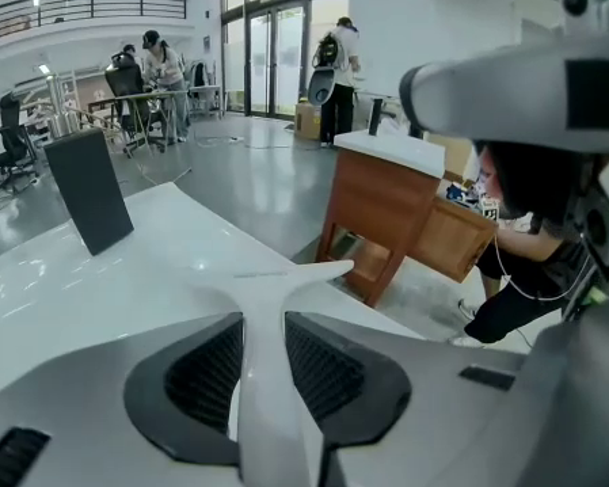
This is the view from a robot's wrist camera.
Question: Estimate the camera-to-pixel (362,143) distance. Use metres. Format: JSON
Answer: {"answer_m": 0.72}

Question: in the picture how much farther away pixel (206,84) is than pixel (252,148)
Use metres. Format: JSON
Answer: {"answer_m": 1.21}

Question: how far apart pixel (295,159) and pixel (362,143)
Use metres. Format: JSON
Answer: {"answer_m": 1.43}

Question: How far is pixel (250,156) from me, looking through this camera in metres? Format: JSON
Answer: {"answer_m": 1.92}

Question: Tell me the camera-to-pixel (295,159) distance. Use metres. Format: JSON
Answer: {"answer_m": 2.02}

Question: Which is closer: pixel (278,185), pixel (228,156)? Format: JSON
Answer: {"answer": "pixel (278,185)"}

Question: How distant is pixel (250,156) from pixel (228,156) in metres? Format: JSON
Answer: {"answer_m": 0.23}

